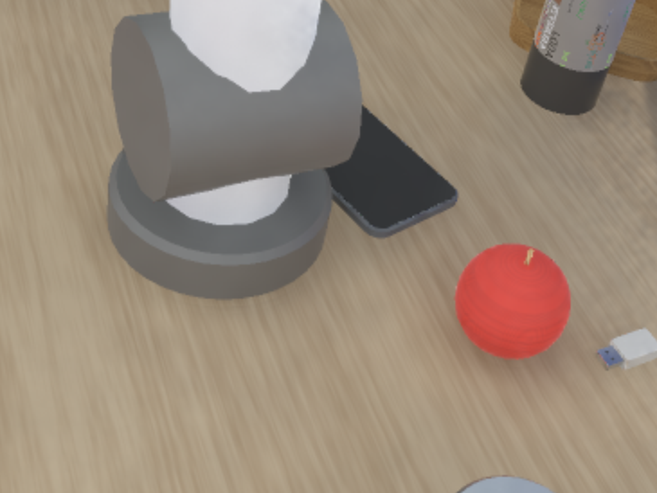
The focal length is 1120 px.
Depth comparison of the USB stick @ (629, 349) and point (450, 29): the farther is point (450, 29).
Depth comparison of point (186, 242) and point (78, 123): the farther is point (78, 123).
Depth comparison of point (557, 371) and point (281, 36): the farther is point (557, 371).
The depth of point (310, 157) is 23.5 inches.
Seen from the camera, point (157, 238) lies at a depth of 24.0 inches.
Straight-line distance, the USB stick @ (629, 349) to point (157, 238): 10.7 inches.
